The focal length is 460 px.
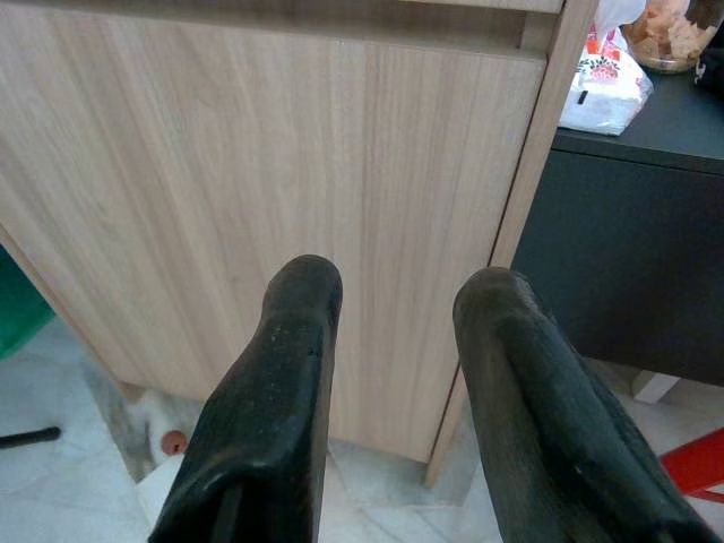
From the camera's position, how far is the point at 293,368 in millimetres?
64

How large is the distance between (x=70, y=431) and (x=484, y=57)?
3.016 ft

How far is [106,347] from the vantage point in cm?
71.0

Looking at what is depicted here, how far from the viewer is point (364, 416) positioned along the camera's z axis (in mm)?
646

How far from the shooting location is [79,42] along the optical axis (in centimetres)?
33.2

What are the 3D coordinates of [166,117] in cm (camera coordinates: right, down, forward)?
(-15.5, -12.2, 36.0)

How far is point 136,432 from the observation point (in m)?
0.827

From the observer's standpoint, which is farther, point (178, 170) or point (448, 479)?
point (448, 479)

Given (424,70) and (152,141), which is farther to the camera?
(152,141)

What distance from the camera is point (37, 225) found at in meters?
0.518

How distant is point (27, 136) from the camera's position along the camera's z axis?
1.367 ft

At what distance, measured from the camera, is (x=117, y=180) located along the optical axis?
428mm

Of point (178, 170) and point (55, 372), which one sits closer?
point (178, 170)

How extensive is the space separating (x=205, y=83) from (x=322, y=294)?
29.6 centimetres

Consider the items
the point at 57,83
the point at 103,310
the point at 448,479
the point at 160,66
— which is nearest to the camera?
the point at 160,66

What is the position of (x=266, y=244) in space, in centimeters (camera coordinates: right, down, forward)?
(-9.3, -2.7, 43.8)

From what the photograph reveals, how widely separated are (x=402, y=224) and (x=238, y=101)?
0.508 feet

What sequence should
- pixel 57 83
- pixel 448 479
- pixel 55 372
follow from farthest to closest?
pixel 55 372 → pixel 448 479 → pixel 57 83

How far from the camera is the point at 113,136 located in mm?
390

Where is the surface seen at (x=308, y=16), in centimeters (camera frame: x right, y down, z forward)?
(-3.5, -15.7, 28.0)

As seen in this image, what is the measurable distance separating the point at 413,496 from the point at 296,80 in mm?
688

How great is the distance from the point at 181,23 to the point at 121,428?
2.502ft

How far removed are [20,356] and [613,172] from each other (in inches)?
43.32
